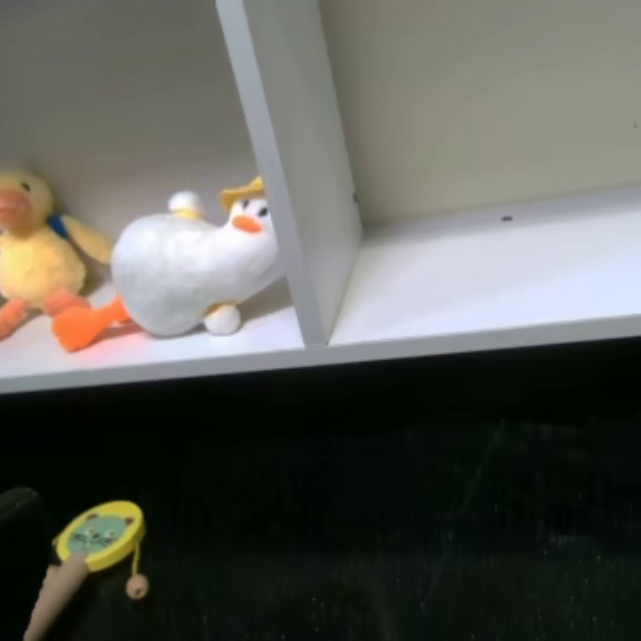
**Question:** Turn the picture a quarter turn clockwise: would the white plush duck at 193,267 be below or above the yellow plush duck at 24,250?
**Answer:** below

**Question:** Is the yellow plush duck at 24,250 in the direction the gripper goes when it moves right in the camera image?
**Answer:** no

